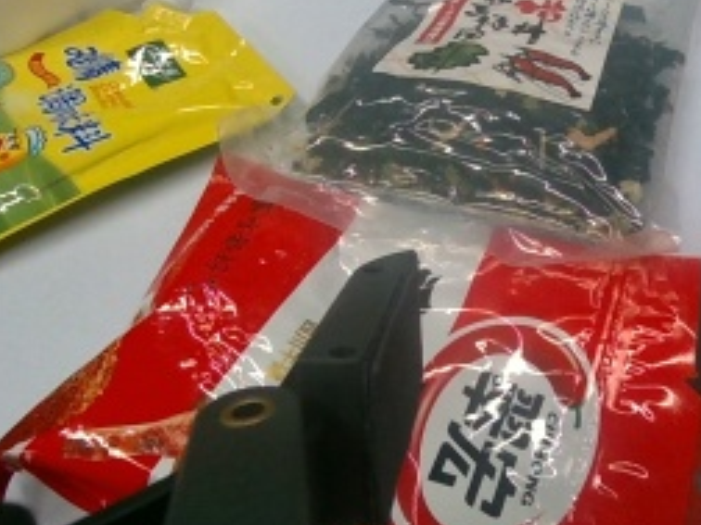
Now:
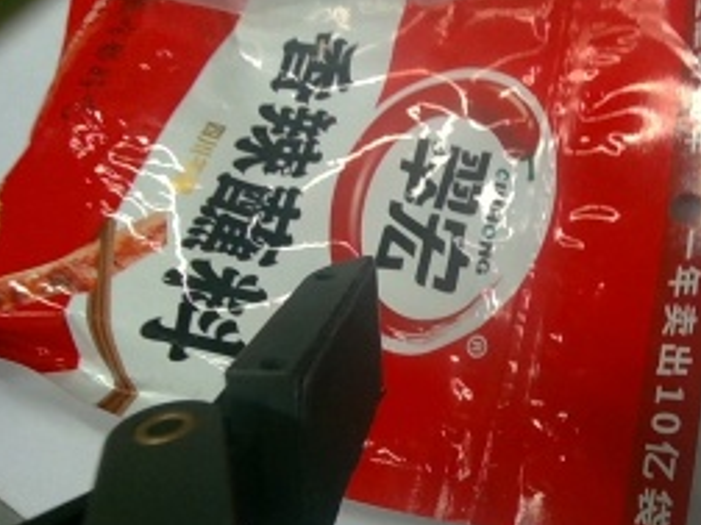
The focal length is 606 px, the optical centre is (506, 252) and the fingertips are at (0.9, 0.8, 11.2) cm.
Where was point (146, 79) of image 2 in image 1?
[261, 272]
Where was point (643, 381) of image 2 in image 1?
out of view
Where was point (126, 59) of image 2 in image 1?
[248, 252]
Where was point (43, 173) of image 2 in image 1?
[159, 339]
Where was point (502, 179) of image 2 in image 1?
[551, 421]
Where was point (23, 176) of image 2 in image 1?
[141, 338]
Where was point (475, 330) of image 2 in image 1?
out of view
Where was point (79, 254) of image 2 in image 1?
[175, 420]
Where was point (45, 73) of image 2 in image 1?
[162, 241]
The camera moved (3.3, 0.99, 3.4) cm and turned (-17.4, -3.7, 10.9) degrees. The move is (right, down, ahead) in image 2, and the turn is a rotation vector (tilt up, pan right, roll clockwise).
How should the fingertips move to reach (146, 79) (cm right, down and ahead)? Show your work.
In image 1: (261, 272)
Lens distortion: small
Without the rotation = (261, 272) rotated by (17.4, 3.7, -10.9) degrees = (291, 130)
Shift in x = 291 - 146 = 145 px
Pixels from centre = 291 - 506 = -215 px
Depth = (focal length * move right - pixels from centre * move ahead) / shift = (606 * 3.3 - (-215) * 3.4) / 145 = (1999.8 - (-731)) / 145 = 2730.8 / 145 = 18.8 cm
Right of the camera = (x - centre x) * depth / focal length = (146 - 506) * 18.8 / 606 = -11.2 cm
Down from the camera = (y - centre y) * depth / focal length = (79 - 252) * 18.8 / 606 = -5.4 cm
Offset = (right, down, depth) - fingertips = (-11.2, -5.4, 18.8) - (0.9, 0.8, 11.2) = (-12.1, -6.2, 7.6) cm
Between the fingers? no
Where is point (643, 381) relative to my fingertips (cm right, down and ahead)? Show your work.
In image 1: out of view, so can't triangulate
Estimated depth ~ 14.0 cm
Right of the camera = (x - centre x) * depth / focal length = (643 - 506) * 14.0 / 606 = 3.2 cm
Down from the camera = (y - centre y) * depth / focal length = (381 - 252) * 14.0 / 606 = 3.0 cm
Offset = (right, down, depth) - fingertips = (3.2, 3.0, 14.0) - (0.9, 0.8, 11.2) = (2.3, 2.2, 2.8) cm
Between the fingers? no
